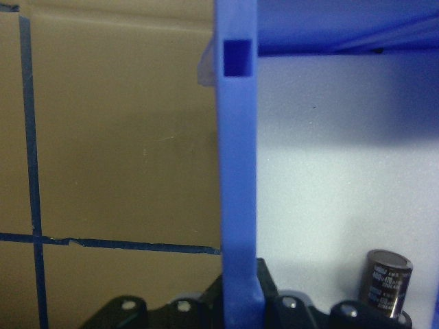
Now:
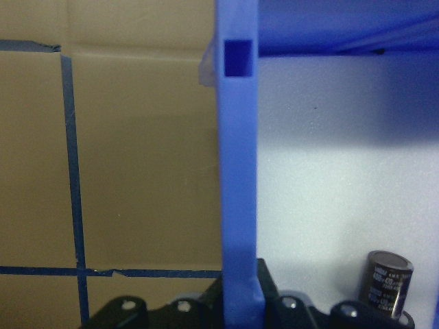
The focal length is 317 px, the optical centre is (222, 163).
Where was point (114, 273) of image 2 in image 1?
[71, 241]
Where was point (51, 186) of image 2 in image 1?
[8, 150]
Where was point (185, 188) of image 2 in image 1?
[143, 159]
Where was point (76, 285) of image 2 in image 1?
[32, 252]
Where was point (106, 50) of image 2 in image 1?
[65, 13]
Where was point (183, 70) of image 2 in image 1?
[143, 37]
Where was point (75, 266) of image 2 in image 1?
[30, 233]
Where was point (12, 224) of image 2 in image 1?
out of view
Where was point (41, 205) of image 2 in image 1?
out of view
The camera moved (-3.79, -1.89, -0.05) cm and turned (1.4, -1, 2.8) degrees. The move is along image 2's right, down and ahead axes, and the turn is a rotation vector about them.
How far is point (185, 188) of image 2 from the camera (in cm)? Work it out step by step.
Match in image 1: (143, 159)
Lens distortion: small
Corrected for the turn = (143, 159) rotated by (-1.4, 1, -2.8) degrees = (149, 170)
Parallax in x = 149 - 185 = -36 px
Pixels from centre = 149 - 222 = -73 px
Depth = (focal length × move right - pixels from centre × move ahead) / parallax = (317 × (-3.79) - (-73) × (-0.05)) / (-36) = (-1201.43 - 3.65) / (-36) = -1205.08 / (-36) = 33.5 cm
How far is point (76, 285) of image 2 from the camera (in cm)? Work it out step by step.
Match in image 1: (32, 252)
Lens distortion: small
Corrected for the turn = (32, 252) rotated by (-1.4, 1, -2.8) degrees = (43, 269)
Parallax in x = 43 - 76 = -33 px
Pixels from centre = 43 - 222 = -179 px
Depth = (focal length × move right - pixels from centre × move ahead) / parallax = (317 × (-3.79) - (-179) × (-0.05)) / (-33) = (-1201.43 - 8.95) / (-33) = -1210.38 / (-33) = 36.7 cm
